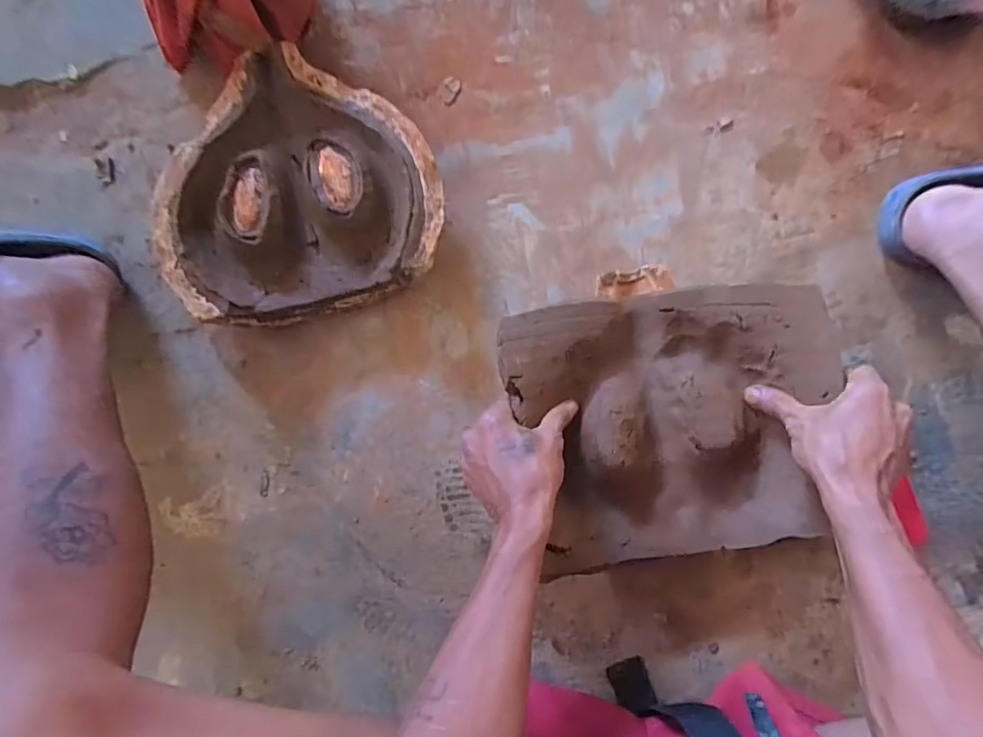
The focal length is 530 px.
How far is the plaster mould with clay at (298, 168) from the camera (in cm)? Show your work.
Endpoints: (152, 199), (445, 199)
Actual size ≈ 29.7 cm
Apparent size = 445 − 152 = 293 px
Depth = focal length × actual size ÷ apparent size = 530 × 29.7 ÷ 293 = 53.7 cm
